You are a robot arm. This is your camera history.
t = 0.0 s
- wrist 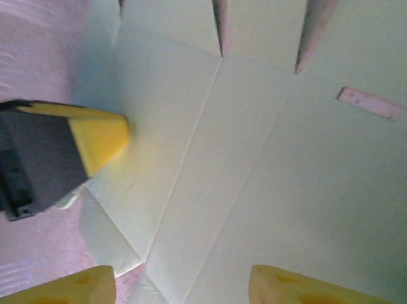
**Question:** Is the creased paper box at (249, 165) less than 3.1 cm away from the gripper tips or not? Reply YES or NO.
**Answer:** NO

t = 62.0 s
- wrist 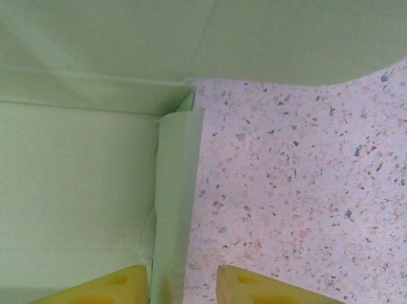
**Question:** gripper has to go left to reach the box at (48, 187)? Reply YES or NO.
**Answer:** YES

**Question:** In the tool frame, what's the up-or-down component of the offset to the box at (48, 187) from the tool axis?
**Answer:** 1.9 cm up

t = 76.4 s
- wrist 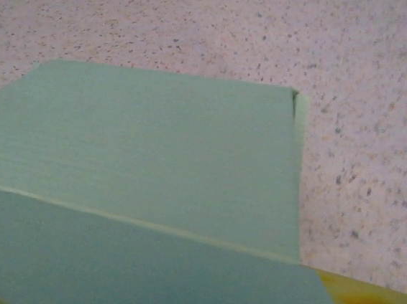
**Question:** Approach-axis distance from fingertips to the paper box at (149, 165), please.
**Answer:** around 2.4 cm

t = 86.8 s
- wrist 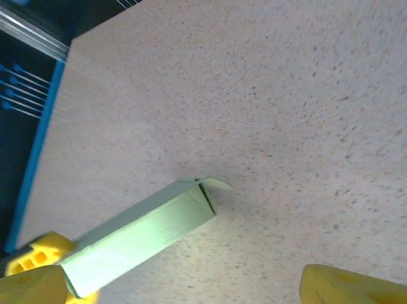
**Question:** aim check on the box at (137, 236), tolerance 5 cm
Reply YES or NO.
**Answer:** NO

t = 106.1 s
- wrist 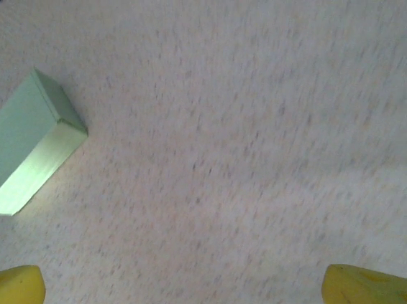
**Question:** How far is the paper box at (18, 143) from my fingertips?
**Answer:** around 29.6 cm

